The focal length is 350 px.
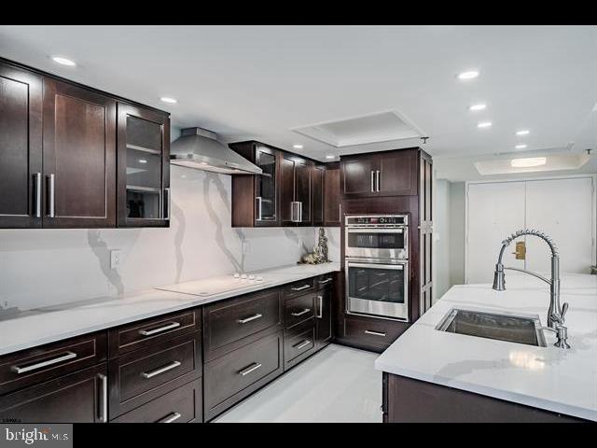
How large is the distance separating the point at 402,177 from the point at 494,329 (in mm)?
2040

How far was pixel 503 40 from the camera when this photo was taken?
4.79ft

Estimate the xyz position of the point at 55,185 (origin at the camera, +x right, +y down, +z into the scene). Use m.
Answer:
(-1.28, -0.20, 1.83)

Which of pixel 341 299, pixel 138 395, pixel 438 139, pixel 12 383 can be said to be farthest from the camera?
pixel 341 299

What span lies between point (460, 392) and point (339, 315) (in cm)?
293

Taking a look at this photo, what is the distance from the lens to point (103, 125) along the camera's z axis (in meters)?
2.06

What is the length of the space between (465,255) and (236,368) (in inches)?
207

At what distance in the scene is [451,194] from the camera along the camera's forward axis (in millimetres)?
6672

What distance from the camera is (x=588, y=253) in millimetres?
5434

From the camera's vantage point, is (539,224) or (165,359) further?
(539,224)

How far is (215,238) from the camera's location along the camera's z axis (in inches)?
130

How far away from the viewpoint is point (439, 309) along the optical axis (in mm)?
2127

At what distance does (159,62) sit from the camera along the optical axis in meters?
1.67

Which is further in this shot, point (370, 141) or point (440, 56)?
point (370, 141)

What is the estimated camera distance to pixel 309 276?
11.6ft

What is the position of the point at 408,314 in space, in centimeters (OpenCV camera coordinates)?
(117, 96, 371)

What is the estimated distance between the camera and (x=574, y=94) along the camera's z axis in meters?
2.08

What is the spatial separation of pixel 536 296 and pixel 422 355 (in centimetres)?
165

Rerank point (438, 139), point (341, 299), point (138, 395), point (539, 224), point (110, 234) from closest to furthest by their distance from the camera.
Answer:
point (138, 395) < point (110, 234) < point (438, 139) < point (341, 299) < point (539, 224)

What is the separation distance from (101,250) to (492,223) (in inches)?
242

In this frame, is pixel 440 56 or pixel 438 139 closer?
pixel 440 56

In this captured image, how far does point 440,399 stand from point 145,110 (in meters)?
2.31

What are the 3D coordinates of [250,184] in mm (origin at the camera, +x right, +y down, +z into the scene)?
(-461, -381, 3340)
